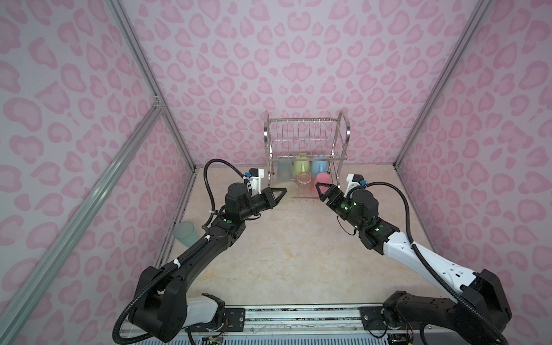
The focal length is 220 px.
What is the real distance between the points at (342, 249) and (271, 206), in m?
0.432
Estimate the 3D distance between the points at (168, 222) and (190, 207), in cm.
12.3
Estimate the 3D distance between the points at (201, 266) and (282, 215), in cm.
56.0
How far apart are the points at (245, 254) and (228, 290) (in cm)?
14.8
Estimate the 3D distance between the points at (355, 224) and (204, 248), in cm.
42.0
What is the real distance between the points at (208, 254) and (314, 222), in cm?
52.8
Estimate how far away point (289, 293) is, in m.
0.808
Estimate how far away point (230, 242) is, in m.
0.595
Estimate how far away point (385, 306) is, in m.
0.679
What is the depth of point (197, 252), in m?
0.495
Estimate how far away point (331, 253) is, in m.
0.907
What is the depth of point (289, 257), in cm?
89.3
